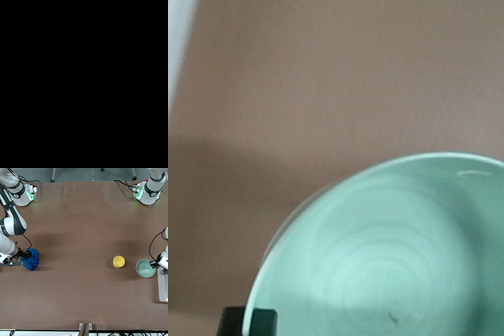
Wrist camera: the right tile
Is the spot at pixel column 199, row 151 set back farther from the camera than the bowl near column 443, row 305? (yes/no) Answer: yes
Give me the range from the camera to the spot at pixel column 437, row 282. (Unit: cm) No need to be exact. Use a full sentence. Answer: In camera coordinates, the spot at pixel column 437, row 282 has a depth of 21 cm.
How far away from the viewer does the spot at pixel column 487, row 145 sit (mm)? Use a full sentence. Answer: The distance between the lens and the spot at pixel column 487, row 145 is 300 mm.
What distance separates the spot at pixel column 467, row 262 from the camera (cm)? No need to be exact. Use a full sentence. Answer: The estimated depth of the spot at pixel column 467, row 262 from the camera is 21 cm.
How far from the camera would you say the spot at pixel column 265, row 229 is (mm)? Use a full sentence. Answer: Looking through the camera, the spot at pixel column 265, row 229 is about 281 mm away.
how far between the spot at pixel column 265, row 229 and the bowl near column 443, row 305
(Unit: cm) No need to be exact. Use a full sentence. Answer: As the crow flies, the spot at pixel column 265, row 229 to the bowl near column 443, row 305 is 11 cm.
